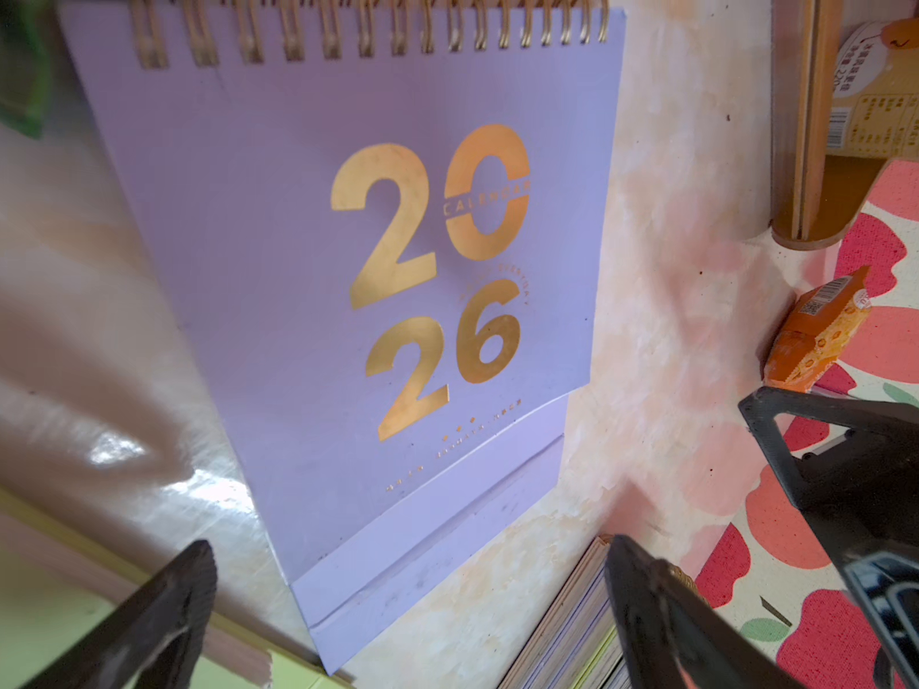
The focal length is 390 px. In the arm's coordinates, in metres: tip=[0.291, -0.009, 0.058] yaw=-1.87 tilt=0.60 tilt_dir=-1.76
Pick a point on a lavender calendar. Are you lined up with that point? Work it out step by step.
Lavender calendar: at (363, 159)
Going straight down, the gripper lands at: (341, 467)
Gap right in the image ≈ 0.011 m
Gap up in the image ≈ 0.084 m
Image right, in the arm's axes = (cos(yaw), sin(yaw)) = (cos(-1.87), sin(-1.87)) = (-0.295, -0.956)
Image up, in the arm's axes = (-sin(yaw), cos(yaw)) = (0.956, -0.295)
Move = gap right × image right + gap up × image up = 0.011 × (-0.295, -0.956) + 0.084 × (0.956, -0.295) = (0.077, -0.035) m
Target = tip + move = (0.291, -0.009) + (0.077, -0.035) = (0.368, -0.044) m
Distance to move = √(0.077² + (-0.035)²) = 0.085 m
Lined up (within 0.02 m)? 0.085 ≥ 0.02, so no
